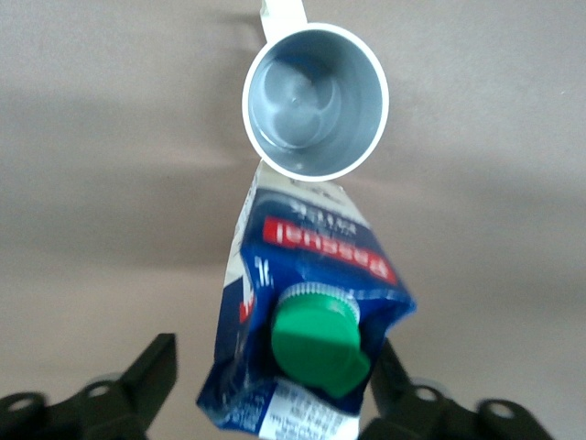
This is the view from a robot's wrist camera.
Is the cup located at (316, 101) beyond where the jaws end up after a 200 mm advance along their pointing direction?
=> No.
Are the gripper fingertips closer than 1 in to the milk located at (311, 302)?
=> No.
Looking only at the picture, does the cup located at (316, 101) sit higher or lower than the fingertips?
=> Higher.
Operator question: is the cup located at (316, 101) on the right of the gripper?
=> Yes.
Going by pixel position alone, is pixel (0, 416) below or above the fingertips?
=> Below.
